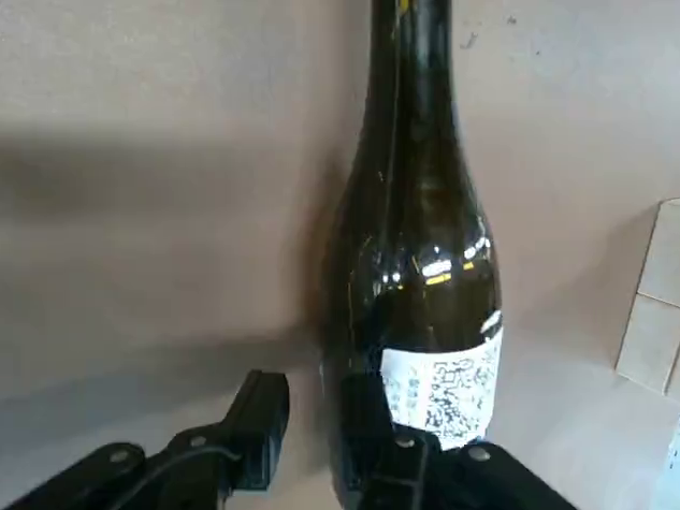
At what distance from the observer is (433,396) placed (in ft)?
0.537

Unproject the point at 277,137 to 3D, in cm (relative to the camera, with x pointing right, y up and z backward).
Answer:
(-2.8, 5.3, -18.7)

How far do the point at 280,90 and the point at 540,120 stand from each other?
18.7 cm

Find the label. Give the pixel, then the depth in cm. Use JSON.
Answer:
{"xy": [442, 389], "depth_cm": 16.3}

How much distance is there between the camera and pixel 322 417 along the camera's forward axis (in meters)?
0.253

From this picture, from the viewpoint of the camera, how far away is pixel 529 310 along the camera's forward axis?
1.107 feet

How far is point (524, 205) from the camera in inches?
11.60

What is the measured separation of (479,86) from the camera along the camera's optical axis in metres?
0.241

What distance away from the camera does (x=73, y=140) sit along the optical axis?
149 mm

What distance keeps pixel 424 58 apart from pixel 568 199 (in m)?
0.231

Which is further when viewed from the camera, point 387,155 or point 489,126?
point 489,126

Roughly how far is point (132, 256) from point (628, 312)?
0.485 meters

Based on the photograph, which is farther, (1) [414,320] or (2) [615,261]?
(2) [615,261]

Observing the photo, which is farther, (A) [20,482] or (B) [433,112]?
(A) [20,482]

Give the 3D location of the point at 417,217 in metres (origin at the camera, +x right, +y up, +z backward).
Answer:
(0.029, 0.014, -0.156)

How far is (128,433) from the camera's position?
0.191 m

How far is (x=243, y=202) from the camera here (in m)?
0.188

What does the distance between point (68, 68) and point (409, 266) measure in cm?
13.9
